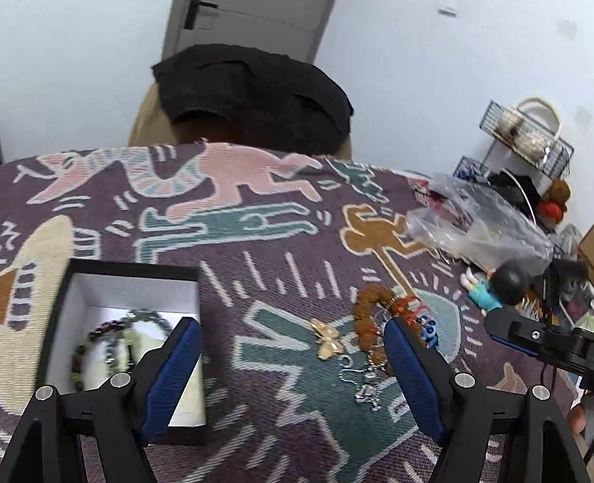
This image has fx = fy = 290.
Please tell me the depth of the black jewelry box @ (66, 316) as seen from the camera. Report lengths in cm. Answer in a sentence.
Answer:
The black jewelry box @ (66, 316) appears at a camera distance of 15.3 cm.
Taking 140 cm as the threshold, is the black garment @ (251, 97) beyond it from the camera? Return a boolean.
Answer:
False
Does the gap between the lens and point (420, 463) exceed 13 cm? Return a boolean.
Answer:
True
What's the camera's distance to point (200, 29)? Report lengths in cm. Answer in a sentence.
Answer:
Relative to the camera, point (200, 29) sits at a depth of 116.9 cm.
